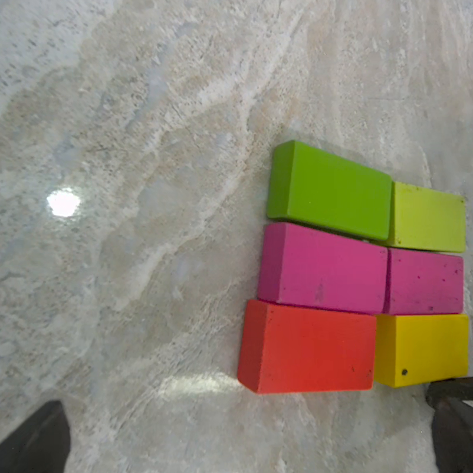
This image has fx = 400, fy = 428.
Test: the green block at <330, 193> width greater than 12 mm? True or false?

True

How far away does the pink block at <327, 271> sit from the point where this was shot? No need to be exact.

163 mm

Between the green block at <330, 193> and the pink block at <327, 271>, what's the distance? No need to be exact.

30 mm

